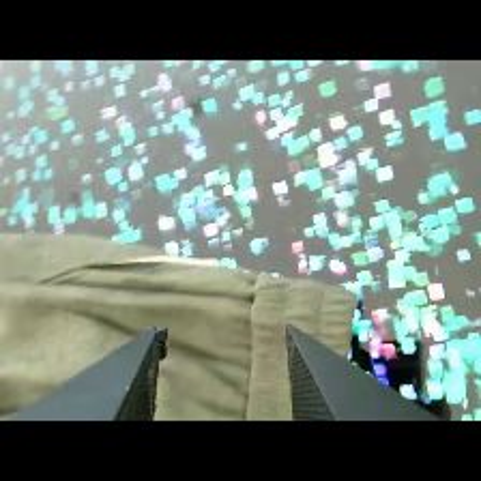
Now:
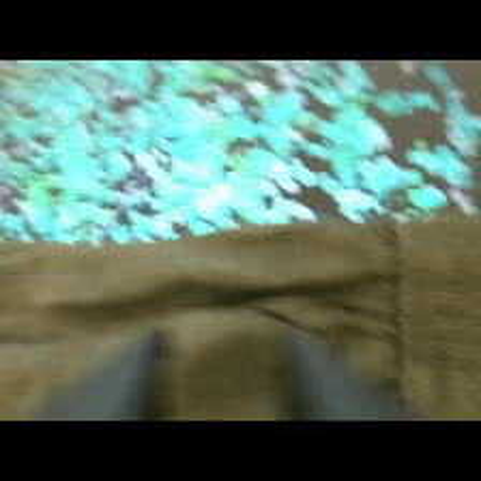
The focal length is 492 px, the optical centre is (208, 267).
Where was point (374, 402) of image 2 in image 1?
on the gripper
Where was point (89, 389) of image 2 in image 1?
on the gripper
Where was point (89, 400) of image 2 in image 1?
on the gripper
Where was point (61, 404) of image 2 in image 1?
on the gripper
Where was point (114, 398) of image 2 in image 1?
on the gripper
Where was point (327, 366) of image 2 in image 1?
on the gripper
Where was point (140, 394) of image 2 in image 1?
on the gripper
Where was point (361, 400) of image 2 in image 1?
on the gripper
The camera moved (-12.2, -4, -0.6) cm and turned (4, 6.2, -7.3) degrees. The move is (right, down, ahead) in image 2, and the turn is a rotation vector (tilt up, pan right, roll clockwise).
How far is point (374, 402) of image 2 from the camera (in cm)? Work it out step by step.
Match in image 1: it moves with the camera, so can't triangulate
Depth ≈ 11.0 cm
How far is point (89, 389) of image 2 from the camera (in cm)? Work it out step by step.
Match in image 1: it moves with the camera, so can't triangulate
Depth ≈ 11.6 cm
